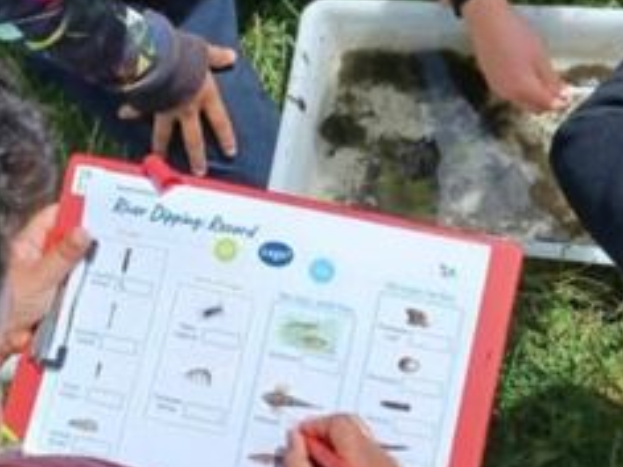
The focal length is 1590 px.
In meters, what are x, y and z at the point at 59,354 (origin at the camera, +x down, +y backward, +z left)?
(0.12, -1.55, 0.24)

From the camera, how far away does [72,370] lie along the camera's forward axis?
1.55 metres

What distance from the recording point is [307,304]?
5.03 feet

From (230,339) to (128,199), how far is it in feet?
0.56

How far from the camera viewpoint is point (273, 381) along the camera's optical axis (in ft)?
4.99

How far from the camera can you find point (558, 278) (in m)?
1.92

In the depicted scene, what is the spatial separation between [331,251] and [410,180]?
1.32 feet

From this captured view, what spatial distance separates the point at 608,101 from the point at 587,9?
455 mm

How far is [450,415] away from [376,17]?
0.62 metres

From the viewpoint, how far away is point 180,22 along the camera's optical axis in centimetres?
198

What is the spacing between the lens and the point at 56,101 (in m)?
2.13

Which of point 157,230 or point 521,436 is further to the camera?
point 521,436

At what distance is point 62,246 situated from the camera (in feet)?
5.09

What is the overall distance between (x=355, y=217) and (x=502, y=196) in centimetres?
41

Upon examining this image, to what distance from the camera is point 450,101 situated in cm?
195

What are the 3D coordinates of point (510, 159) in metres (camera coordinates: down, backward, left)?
(-0.09, -1.92, -0.24)

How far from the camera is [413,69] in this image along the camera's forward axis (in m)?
1.97

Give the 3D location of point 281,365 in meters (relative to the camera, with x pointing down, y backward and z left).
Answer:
(0.13, -1.52, 0.03)

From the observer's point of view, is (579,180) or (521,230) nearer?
(579,180)

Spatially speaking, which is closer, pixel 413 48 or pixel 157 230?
pixel 157 230

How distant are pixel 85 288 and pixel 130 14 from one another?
343 millimetres
